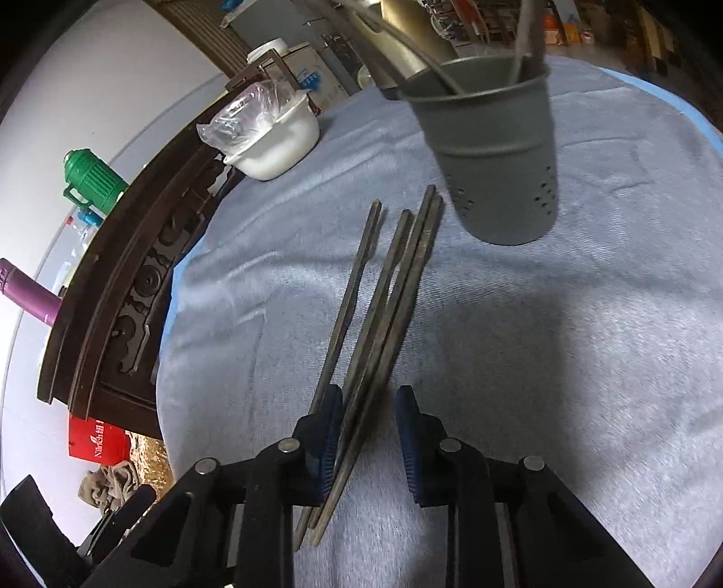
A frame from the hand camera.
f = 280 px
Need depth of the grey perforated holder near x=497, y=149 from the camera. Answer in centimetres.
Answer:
approximately 9 cm
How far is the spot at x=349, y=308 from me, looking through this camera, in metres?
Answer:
approximately 0.19 m
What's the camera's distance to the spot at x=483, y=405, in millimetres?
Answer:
approximately 121 mm
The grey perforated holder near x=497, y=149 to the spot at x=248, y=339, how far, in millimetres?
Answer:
approximately 233 mm
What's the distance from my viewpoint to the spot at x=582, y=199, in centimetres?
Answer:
approximately 13 cm
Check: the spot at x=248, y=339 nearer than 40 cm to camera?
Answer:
yes
